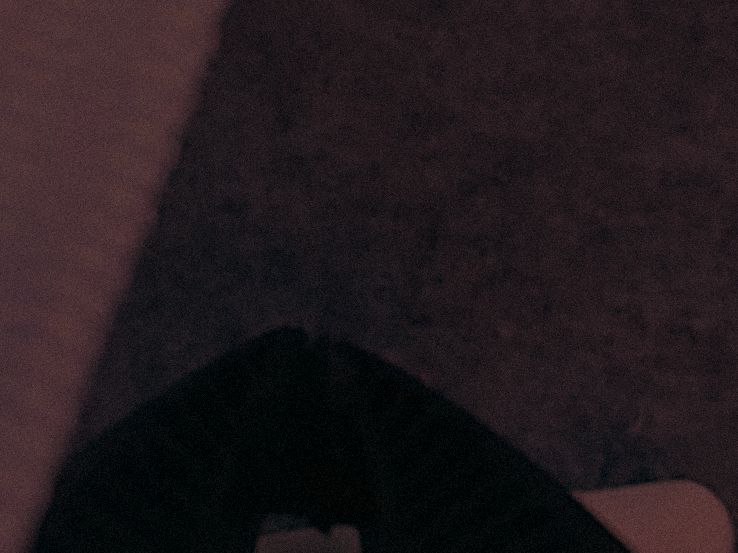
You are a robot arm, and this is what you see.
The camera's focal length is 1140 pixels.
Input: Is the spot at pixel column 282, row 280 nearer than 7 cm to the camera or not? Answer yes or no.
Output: no
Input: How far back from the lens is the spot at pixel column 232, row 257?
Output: 13.8 cm
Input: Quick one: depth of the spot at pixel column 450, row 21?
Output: 13.5 cm
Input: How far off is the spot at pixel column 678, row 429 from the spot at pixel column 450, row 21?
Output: 5.4 cm
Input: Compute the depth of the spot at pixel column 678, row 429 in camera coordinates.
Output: 13.1 cm
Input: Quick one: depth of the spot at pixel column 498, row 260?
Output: 13.4 cm
